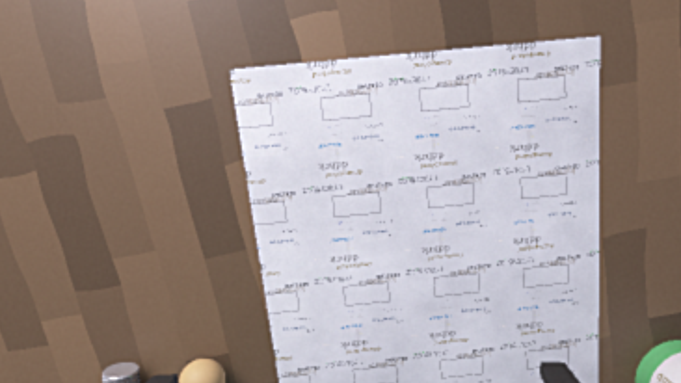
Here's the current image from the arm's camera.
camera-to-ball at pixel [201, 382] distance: 28 cm.
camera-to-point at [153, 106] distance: 28 cm.
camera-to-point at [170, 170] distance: 29 cm.
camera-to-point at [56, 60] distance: 28 cm.
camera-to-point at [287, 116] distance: 28 cm.
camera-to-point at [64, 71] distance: 28 cm.
